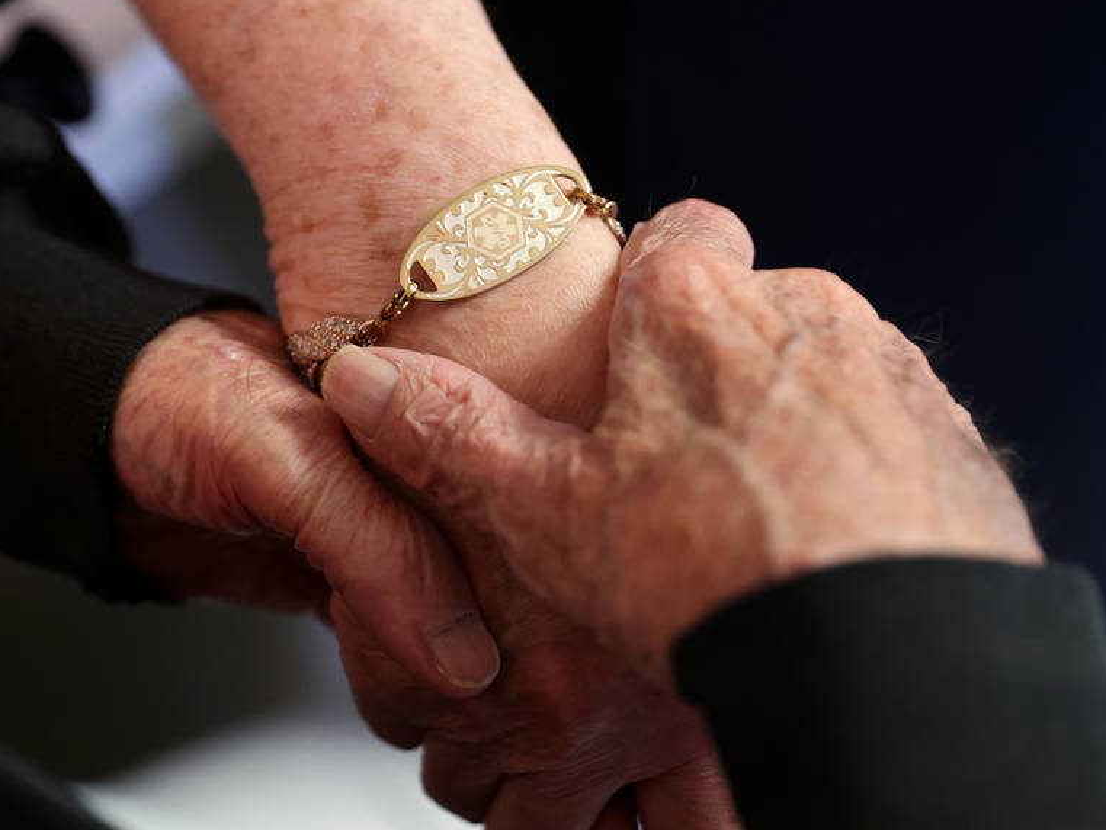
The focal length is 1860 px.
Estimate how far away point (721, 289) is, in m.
0.304
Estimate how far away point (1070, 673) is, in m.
0.249
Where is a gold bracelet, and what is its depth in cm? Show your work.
Pixel: (467, 252)
Endpoints: (292, 361), (586, 182)
Size in pixels = sqrt((586 - 292)**2 + (361 - 182)**2) = 344 px
Physical size ~ 6.2 cm
Depth = focal length * physical size / size in pixels = 1860 * 6.2 / 344 = 33.5 cm
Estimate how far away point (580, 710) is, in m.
0.326
